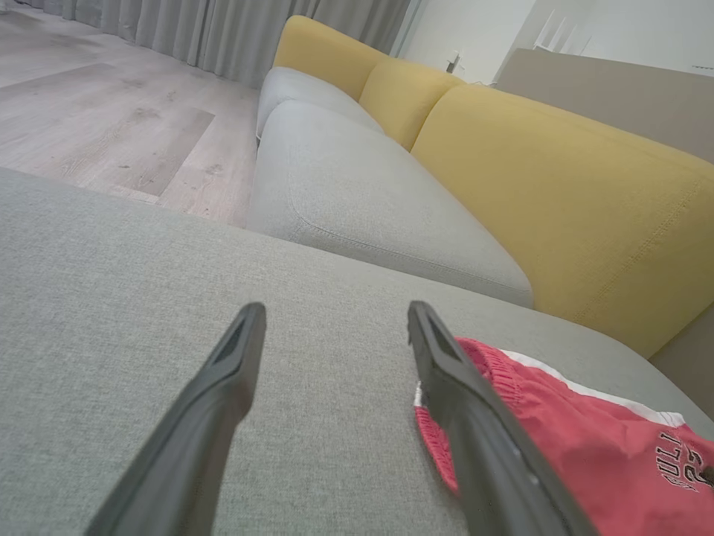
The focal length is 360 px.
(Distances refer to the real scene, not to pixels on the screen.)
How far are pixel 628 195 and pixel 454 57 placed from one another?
185.8 cm

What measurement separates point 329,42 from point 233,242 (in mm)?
2571

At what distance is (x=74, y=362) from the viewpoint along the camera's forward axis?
0.593ft

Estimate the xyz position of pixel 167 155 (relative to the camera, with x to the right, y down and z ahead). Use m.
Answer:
(-0.730, -0.436, 1.373)

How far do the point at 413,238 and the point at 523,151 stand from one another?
532 millimetres

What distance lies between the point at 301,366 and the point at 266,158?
844mm

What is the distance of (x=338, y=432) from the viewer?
0.214m

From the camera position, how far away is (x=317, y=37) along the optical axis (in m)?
2.444

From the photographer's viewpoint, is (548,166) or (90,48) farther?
(90,48)

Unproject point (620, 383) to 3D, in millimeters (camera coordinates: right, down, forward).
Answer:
(320, 140, 445)

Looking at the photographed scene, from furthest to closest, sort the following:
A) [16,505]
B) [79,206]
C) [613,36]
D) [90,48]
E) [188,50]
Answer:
[188,50] > [90,48] > [613,36] > [79,206] > [16,505]

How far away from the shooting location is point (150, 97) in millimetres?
1886

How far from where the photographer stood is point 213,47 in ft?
10.058

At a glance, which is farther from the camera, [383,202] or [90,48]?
[90,48]

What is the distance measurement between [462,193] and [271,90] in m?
1.164

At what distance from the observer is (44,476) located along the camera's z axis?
137 millimetres

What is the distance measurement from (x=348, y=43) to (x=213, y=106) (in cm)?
101.4

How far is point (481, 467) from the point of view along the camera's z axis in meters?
0.065

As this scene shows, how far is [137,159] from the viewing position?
4.070 feet

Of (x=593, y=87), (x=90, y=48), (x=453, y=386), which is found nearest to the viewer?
(x=453, y=386)

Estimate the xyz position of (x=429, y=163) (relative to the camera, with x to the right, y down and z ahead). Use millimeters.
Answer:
(281, -405, 1451)

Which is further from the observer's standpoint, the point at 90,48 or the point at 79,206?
the point at 90,48

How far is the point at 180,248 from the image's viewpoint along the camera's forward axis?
0.308 m
